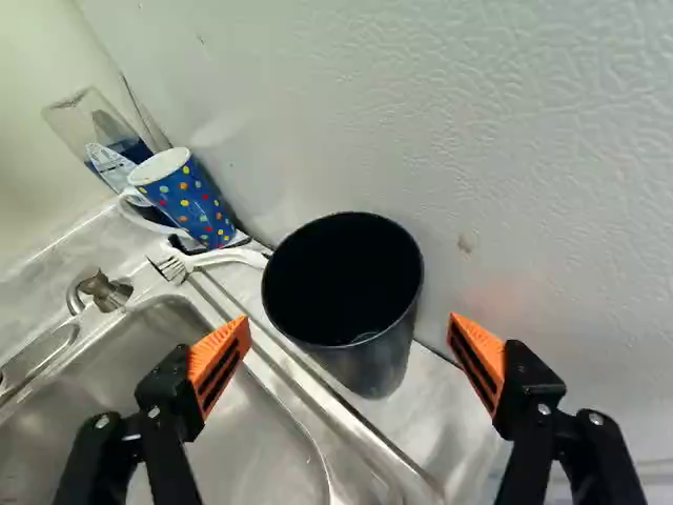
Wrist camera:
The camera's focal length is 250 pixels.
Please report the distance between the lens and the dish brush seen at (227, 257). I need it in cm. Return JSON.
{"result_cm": 38.3}
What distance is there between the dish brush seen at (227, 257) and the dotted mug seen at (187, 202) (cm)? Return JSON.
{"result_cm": 9.4}
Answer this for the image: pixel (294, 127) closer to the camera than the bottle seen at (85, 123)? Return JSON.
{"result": true}
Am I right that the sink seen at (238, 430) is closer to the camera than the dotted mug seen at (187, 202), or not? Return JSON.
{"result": false}
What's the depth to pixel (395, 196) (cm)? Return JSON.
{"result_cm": 14.6}
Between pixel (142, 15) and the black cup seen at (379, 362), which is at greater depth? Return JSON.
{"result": "pixel (142, 15)"}
